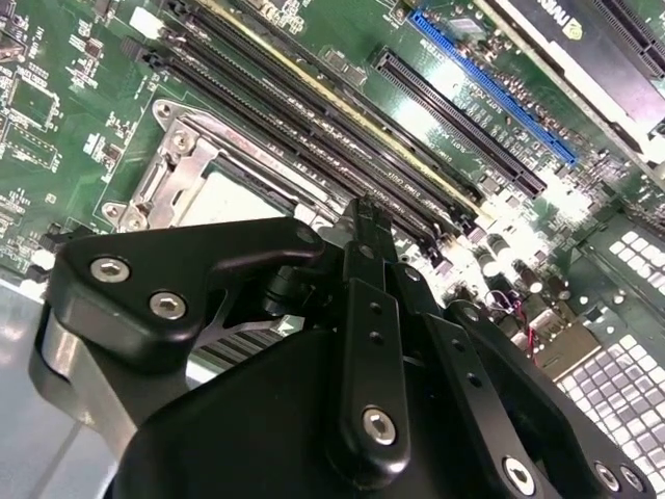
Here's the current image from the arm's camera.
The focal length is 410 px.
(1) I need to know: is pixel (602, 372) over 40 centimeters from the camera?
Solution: nope
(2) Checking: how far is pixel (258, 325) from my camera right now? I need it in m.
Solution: 0.110
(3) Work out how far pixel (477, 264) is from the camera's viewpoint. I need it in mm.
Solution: 205
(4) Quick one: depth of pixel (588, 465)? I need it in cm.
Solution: 7.6
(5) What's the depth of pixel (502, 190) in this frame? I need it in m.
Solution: 0.184
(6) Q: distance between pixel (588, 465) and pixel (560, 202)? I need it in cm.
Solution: 14.0
